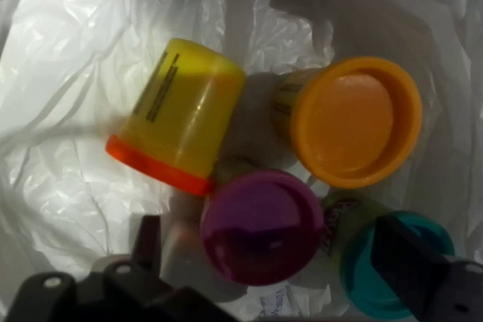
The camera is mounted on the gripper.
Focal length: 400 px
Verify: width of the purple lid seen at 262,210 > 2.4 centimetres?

Yes

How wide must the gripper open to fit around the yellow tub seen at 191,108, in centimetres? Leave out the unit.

4.0

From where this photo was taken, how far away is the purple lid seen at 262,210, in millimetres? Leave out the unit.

165

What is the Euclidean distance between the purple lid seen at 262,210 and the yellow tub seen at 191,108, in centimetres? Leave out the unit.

5.1

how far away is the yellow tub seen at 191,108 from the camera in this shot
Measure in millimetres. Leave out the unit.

162

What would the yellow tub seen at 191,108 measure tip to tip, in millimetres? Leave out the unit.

58

